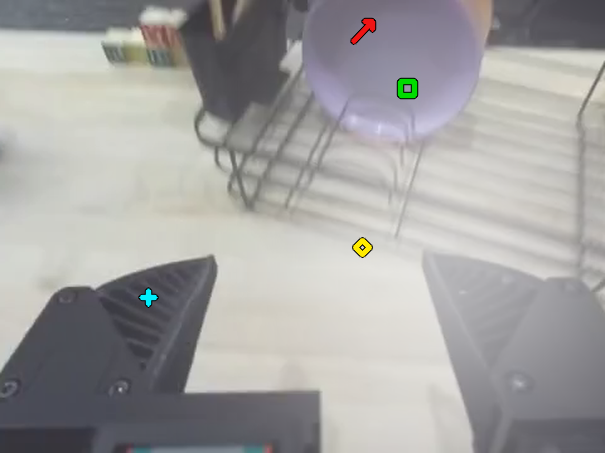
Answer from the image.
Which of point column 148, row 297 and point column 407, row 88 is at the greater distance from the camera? Point column 407, row 88
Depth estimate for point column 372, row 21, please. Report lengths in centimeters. 44.2 cm
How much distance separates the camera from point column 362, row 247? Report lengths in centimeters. 43.9 cm
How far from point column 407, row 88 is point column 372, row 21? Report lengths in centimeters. 7.8 cm
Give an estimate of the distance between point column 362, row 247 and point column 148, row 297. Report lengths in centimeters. 30.4 cm
